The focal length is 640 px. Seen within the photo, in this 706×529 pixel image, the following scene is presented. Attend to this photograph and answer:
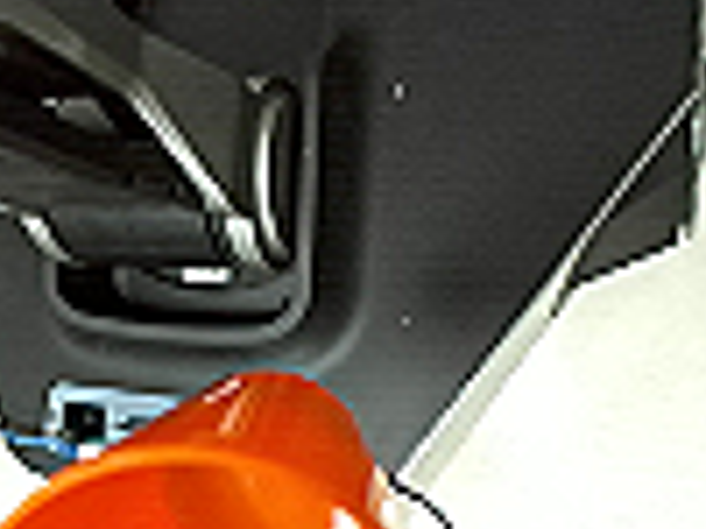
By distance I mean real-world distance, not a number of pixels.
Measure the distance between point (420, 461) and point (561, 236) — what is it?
0.16 metres

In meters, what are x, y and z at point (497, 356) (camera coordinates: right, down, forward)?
(0.090, 0.058, 0.408)

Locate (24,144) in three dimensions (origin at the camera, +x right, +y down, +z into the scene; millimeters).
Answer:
(-128, -47, 240)

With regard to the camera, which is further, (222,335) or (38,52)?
(222,335)

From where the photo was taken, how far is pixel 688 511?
2.194 ft

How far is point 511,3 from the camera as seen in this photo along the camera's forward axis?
42.8 centimetres

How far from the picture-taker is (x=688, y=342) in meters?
0.67

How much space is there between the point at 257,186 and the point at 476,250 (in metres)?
0.14

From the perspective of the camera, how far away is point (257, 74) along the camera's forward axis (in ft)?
1.61

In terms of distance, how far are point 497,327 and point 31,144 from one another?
0.909ft

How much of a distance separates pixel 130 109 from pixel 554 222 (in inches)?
9.96

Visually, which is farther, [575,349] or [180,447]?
[575,349]

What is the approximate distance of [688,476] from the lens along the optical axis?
2.195 feet

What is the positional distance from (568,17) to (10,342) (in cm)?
48.1

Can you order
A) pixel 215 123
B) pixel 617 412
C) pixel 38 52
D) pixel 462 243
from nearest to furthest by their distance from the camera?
pixel 38 52 < pixel 215 123 < pixel 462 243 < pixel 617 412

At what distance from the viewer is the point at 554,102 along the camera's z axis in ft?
1.35

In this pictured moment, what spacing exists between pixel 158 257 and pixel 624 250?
12.39 inches

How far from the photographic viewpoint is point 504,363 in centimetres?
45.4

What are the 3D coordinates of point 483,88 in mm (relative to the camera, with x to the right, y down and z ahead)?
(82, -113, 422)

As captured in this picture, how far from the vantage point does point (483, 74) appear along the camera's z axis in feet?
1.39

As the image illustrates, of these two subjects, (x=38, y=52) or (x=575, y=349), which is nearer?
(x=38, y=52)

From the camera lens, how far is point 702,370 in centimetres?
66.7

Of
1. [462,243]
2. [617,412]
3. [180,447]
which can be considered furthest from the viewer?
[617,412]
